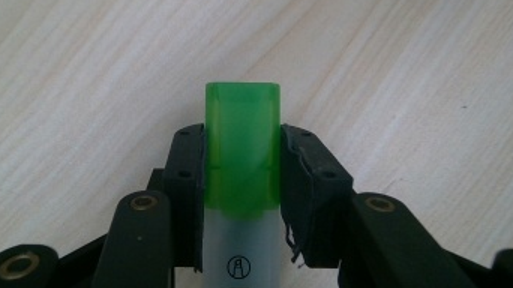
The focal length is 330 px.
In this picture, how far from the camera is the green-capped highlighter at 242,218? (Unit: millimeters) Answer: 92
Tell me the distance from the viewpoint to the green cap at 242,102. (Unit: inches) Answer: 3.7
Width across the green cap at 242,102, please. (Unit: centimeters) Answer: 2.0
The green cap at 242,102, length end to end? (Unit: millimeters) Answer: 38
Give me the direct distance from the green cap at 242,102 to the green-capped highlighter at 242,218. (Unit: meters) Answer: 0.033
